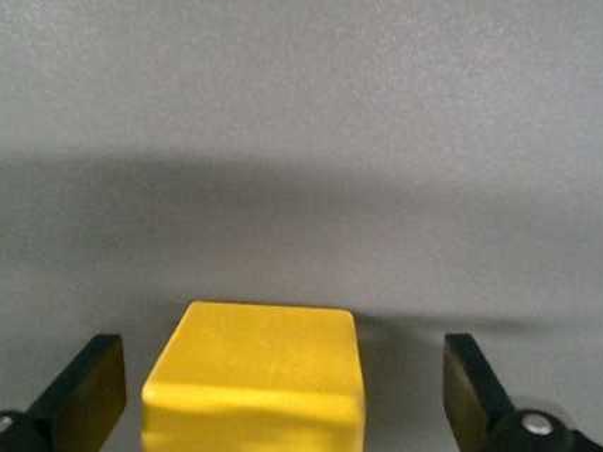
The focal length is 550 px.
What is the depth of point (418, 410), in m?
0.163
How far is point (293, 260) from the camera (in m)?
0.157
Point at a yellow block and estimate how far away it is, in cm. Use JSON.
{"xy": [253, 394], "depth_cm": 11.2}
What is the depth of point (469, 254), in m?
0.158
